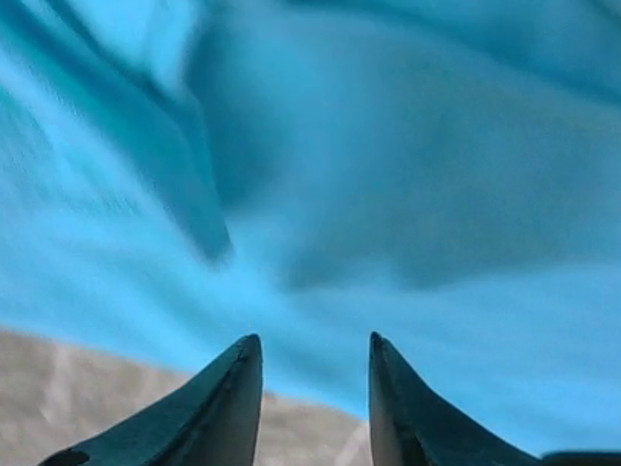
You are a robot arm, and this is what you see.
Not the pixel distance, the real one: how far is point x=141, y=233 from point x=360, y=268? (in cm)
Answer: 5.6 cm
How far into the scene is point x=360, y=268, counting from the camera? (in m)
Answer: 0.159 m
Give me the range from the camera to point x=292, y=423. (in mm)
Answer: 209 mm
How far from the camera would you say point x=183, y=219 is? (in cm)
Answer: 12.6 cm
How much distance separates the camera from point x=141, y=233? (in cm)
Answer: 14.2 cm
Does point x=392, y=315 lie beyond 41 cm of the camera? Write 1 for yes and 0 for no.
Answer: 0
